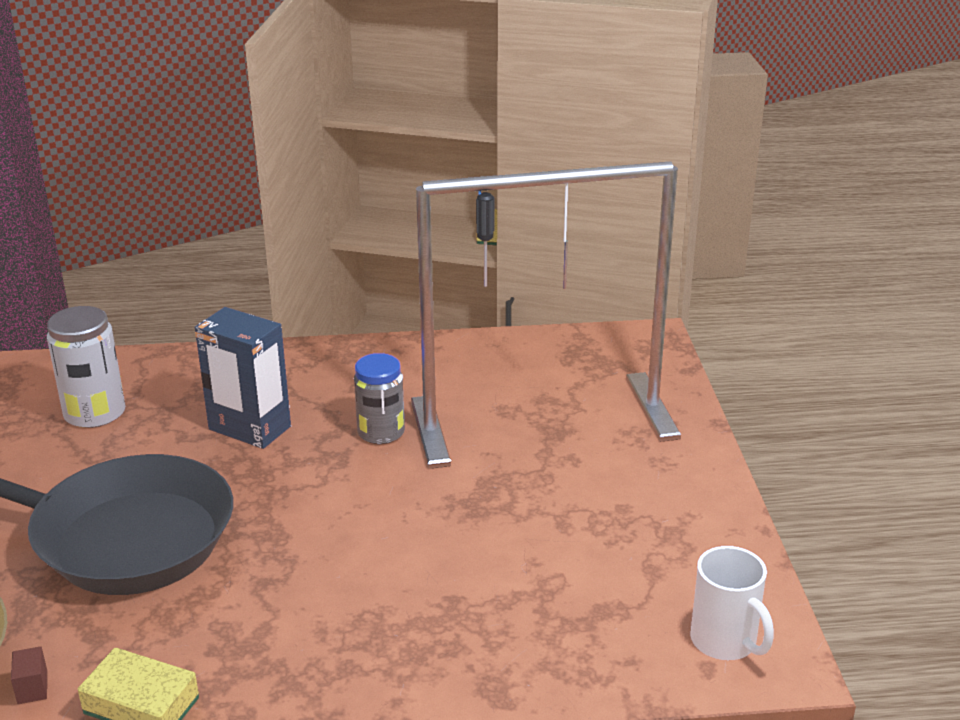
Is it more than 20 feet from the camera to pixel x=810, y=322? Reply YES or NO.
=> NO
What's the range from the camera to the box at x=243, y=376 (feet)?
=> About 5.5 feet.
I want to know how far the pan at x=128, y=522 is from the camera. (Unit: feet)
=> It's roughly 5.3 feet from the lens.
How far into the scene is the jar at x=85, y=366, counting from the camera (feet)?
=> I'd say 5.7 feet.
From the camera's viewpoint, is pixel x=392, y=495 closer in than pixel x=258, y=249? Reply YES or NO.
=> YES
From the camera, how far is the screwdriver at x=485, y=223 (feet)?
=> The depth is 5.3 feet.
